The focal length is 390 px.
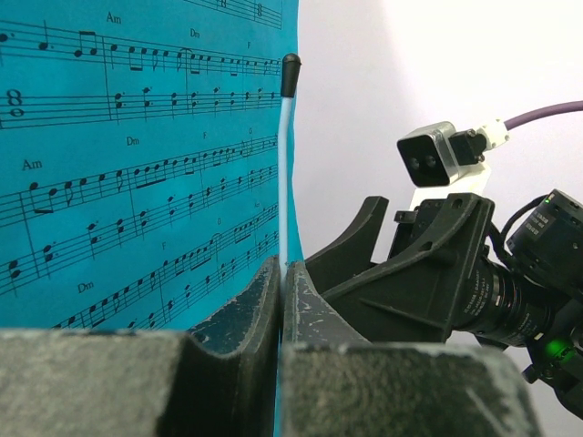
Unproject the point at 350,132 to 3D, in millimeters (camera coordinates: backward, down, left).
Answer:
(-693, -152, -104)

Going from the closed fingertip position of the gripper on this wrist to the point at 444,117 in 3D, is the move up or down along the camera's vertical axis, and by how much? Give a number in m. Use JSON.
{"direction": "up", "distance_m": 0.176}

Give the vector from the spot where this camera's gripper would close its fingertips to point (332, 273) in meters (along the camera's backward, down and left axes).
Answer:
(-0.131, 0.021, -0.031)

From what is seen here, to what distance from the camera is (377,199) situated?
0.311 meters

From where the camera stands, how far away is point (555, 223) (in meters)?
0.259

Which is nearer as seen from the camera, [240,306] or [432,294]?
[240,306]

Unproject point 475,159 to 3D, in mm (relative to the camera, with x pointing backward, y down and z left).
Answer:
(-267, -40, -127)

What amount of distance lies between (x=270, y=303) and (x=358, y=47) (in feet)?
2.122

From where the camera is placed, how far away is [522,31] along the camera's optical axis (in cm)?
53.8

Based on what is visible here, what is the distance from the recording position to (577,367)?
0.254 metres

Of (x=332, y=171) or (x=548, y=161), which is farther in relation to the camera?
(x=332, y=171)

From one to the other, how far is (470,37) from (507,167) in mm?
201

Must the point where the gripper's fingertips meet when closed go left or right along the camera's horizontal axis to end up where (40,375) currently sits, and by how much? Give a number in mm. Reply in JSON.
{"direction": "left", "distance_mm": 20}

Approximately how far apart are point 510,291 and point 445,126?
0.407ft

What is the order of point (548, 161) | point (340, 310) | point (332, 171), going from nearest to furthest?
point (340, 310)
point (548, 161)
point (332, 171)

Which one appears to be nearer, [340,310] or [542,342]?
[340,310]

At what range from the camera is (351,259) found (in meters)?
0.287

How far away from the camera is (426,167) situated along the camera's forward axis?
0.288 meters

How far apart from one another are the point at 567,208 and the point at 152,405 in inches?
11.78

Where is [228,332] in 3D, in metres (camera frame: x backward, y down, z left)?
(-0.080, 0.023, 0.013)

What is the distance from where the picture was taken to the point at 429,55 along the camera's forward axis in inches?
23.78

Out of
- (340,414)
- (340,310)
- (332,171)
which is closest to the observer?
(340,414)

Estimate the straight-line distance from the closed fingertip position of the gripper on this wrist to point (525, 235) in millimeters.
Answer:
208

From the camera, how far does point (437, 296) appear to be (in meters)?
0.220

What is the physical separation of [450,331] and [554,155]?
0.473 metres

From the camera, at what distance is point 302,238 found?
791 mm

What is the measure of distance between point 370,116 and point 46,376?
0.680 meters
